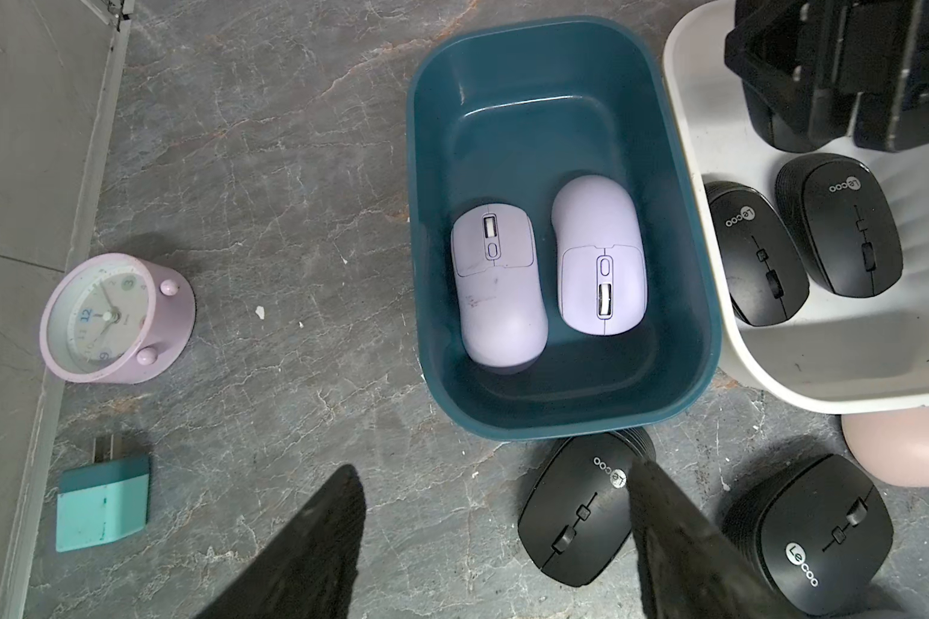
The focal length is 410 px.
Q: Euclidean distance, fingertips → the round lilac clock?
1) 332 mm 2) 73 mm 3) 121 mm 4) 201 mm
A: 1)
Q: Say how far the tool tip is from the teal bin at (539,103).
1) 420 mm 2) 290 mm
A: 2)
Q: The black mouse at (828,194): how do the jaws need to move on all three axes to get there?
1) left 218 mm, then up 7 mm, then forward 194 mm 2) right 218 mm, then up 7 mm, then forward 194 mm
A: 2)
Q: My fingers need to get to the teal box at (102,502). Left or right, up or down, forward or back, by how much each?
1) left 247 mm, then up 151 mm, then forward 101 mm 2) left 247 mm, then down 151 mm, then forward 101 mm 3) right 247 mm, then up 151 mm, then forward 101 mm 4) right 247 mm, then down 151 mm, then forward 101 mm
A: 2)
